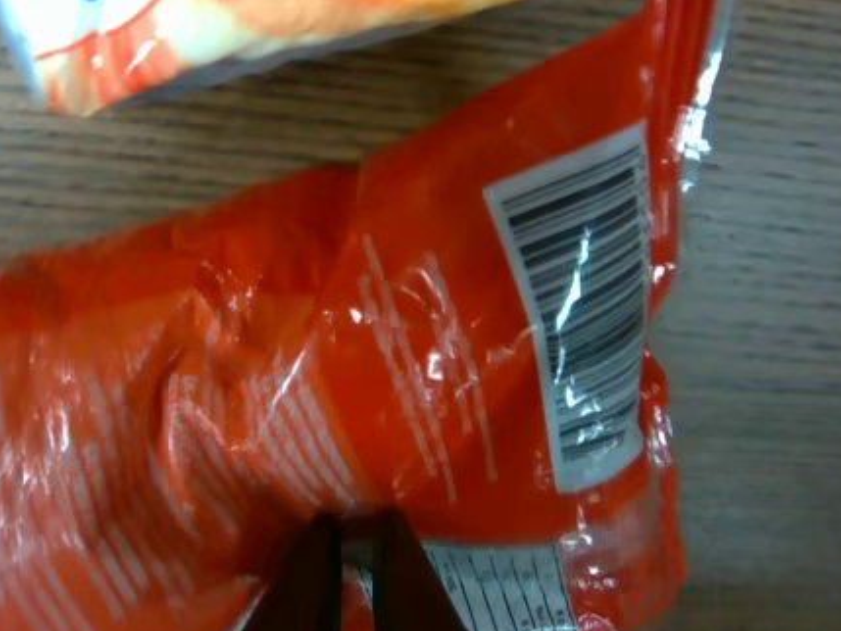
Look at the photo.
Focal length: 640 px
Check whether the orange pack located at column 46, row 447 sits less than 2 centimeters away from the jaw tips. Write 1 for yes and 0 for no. 0
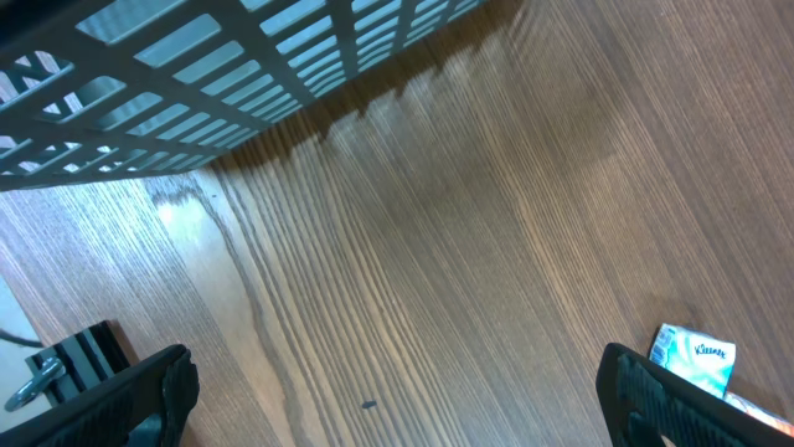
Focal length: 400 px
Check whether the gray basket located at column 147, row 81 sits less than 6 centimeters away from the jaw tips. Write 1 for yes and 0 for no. 0
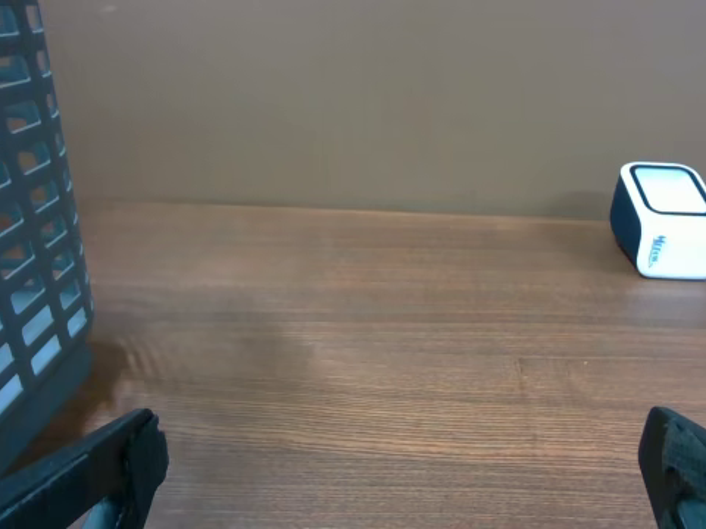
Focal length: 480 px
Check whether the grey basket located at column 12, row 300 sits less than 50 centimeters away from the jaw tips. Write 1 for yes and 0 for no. 1
